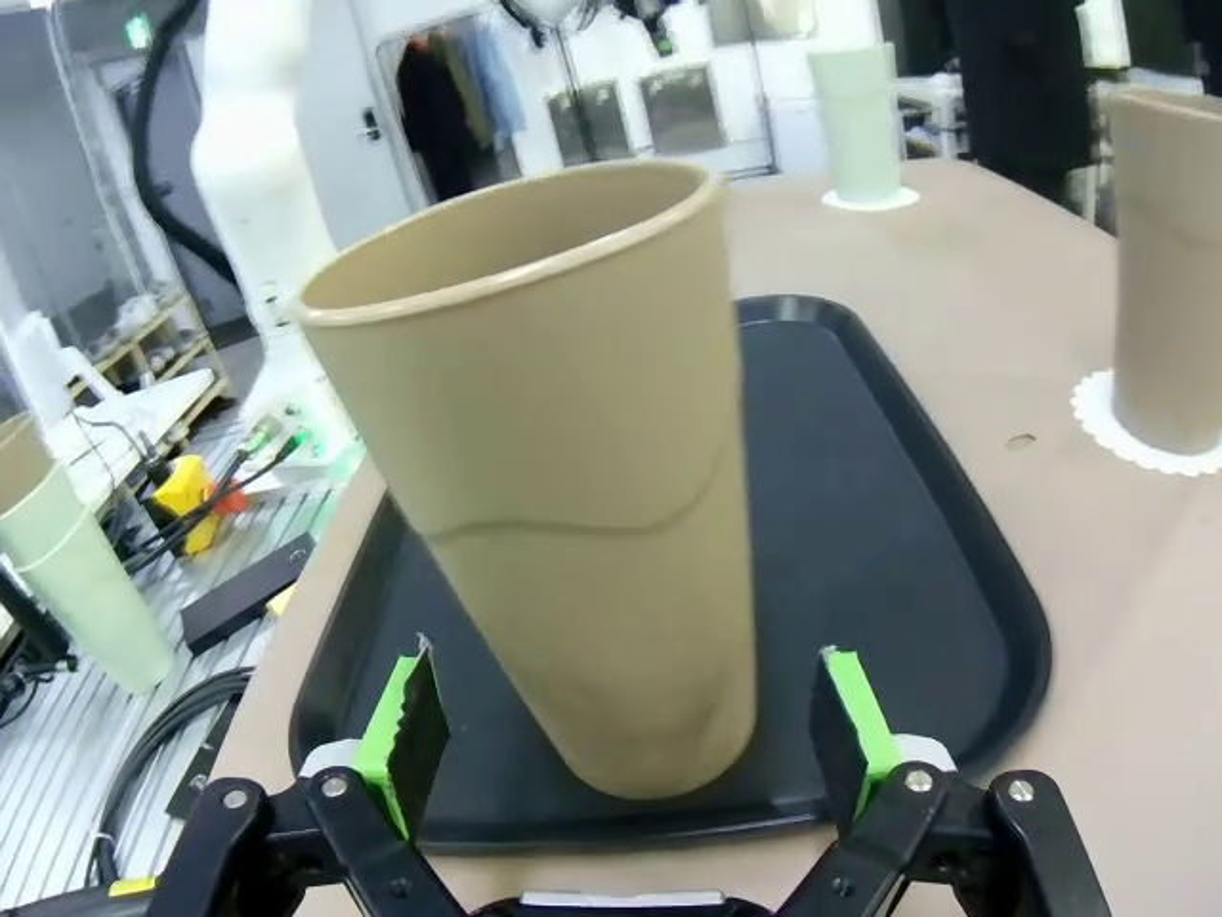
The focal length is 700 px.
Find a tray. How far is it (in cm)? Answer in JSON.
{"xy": [884, 562], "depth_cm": 24.4}
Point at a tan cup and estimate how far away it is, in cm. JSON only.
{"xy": [527, 344], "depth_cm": 10.0}
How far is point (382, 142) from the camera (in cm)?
351.6
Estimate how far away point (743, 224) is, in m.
0.622
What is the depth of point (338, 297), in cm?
13.5
